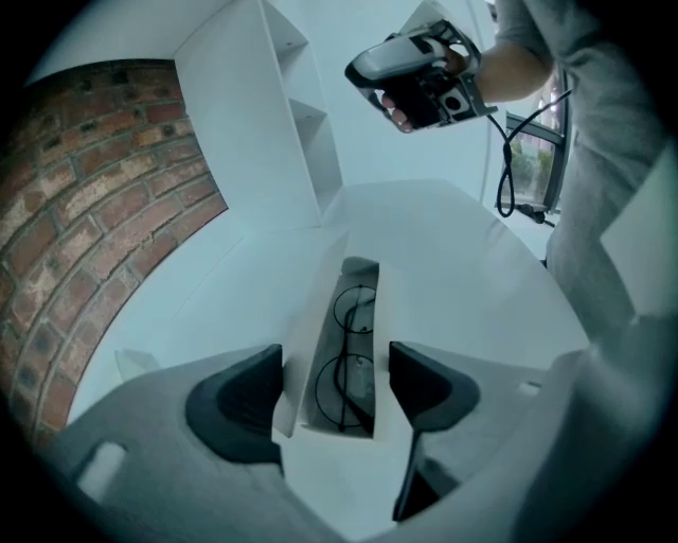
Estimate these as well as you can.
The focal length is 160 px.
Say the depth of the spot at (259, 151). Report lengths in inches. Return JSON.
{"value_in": 9.4}
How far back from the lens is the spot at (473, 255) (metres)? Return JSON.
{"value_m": 0.191}
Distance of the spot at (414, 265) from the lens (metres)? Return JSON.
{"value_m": 0.203}
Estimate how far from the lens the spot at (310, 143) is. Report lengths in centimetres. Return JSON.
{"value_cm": 43.0}
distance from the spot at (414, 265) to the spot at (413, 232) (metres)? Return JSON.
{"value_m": 0.082}
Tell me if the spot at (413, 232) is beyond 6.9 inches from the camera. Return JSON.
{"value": true}
